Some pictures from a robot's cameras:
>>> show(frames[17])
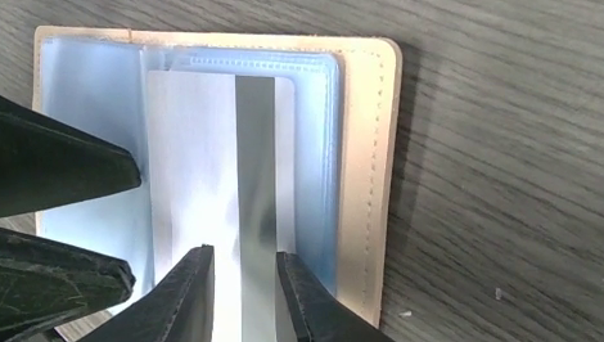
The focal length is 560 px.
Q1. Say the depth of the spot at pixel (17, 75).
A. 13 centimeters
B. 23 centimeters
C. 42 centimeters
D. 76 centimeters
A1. B.

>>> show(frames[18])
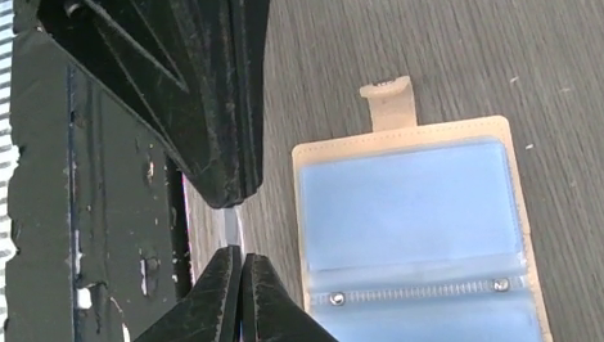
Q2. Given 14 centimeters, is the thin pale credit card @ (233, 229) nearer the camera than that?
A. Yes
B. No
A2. B.

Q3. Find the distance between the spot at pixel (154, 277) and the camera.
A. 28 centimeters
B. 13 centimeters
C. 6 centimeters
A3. A.

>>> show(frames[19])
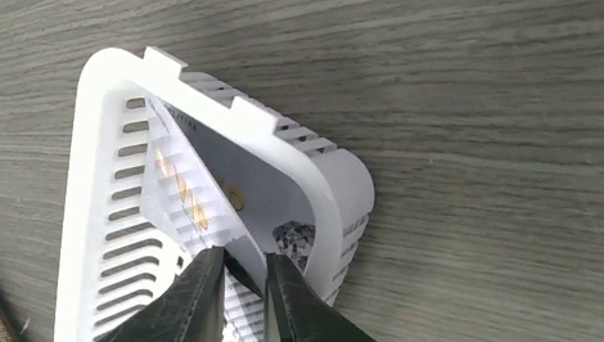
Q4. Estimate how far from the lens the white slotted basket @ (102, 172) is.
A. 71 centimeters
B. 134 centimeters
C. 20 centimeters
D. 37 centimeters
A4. C.

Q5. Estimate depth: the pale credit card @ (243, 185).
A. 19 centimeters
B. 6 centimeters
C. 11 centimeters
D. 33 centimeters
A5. A.

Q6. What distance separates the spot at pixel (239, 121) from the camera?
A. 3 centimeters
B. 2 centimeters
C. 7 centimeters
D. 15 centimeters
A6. D.

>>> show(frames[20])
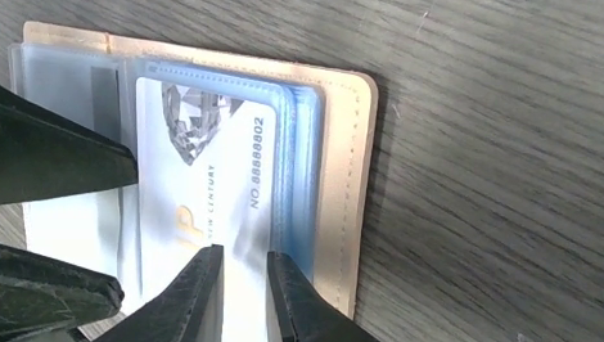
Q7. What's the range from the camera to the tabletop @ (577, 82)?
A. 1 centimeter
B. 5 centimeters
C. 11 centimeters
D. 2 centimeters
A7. C.

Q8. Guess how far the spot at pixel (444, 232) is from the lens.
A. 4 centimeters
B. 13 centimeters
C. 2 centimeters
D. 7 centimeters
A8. B.

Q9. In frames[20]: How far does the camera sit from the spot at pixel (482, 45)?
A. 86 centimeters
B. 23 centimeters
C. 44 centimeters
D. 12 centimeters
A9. D.

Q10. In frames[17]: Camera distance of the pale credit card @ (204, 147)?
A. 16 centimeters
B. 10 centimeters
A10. A.

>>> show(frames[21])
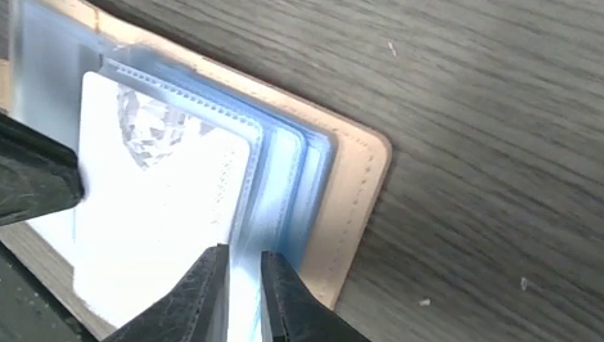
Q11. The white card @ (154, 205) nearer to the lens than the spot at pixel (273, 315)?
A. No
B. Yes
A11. A.

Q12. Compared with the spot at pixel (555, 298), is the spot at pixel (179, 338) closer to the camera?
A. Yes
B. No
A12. A.

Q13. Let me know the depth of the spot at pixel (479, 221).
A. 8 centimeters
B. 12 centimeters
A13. B.

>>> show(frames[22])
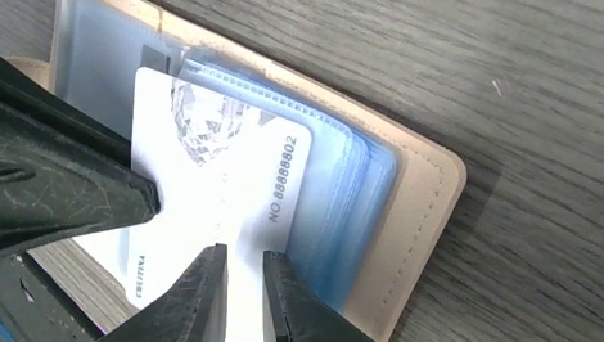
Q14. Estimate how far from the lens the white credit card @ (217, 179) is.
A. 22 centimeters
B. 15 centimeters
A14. B.

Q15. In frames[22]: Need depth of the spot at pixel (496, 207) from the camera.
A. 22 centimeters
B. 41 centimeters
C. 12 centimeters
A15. C.

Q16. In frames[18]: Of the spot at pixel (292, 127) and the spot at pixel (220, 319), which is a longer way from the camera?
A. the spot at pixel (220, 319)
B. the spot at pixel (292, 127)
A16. B.

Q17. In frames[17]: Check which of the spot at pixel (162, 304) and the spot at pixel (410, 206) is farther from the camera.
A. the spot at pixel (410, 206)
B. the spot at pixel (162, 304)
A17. A.

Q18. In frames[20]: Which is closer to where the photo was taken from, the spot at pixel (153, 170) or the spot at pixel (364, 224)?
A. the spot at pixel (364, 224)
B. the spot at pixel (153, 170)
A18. A.

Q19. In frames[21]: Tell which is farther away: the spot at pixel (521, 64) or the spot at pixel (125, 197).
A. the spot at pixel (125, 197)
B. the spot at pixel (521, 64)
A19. A.

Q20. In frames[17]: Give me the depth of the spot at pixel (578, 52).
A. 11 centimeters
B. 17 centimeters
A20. A.

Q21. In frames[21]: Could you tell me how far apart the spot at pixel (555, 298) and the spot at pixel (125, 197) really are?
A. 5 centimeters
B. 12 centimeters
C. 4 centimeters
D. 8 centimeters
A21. B.

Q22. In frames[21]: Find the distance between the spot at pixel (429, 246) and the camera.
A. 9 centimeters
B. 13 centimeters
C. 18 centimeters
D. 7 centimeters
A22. B.

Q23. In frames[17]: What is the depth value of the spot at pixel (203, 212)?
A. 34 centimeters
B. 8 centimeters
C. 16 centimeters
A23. C.

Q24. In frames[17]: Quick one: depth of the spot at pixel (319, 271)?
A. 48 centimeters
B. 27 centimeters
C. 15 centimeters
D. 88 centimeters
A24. C.

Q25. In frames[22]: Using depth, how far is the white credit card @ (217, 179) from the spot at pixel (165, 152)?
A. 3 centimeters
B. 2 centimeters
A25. B.

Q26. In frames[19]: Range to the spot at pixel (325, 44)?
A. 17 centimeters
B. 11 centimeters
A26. A.

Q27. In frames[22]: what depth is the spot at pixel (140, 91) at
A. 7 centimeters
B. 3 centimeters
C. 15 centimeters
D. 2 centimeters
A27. C.

